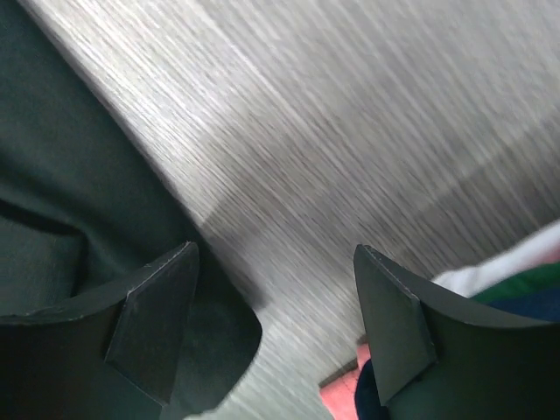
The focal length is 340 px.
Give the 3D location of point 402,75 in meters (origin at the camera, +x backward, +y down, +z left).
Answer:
(-0.138, -0.054, -0.049)

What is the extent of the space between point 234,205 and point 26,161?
0.289 feet

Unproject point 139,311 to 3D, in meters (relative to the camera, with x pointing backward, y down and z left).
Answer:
(-0.084, 0.025, 0.035)

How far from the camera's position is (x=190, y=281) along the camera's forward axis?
12.8 cm

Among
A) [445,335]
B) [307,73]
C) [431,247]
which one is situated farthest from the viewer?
[431,247]

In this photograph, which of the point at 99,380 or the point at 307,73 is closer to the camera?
the point at 99,380

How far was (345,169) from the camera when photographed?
0.15 meters

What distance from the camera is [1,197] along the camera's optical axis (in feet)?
0.48

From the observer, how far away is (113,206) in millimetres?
151

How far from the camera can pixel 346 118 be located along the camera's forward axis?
143mm

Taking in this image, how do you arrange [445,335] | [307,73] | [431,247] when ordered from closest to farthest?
[445,335], [307,73], [431,247]

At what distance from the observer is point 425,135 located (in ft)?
0.48

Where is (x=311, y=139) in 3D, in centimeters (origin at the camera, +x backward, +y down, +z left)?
(-14.6, -3.0, -1.3)

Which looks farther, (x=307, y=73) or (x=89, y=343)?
(x=307, y=73)

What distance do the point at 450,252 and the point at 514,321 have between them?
10.8cm

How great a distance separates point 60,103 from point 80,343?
0.382ft

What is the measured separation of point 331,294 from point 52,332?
0.440ft

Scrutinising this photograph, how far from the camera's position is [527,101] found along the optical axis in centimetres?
14.1

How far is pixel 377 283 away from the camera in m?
0.10

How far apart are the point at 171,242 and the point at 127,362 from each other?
0.276 ft

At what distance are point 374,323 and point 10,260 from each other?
16.5 centimetres

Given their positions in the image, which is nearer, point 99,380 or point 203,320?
point 99,380

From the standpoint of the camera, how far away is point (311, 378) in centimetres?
18.8
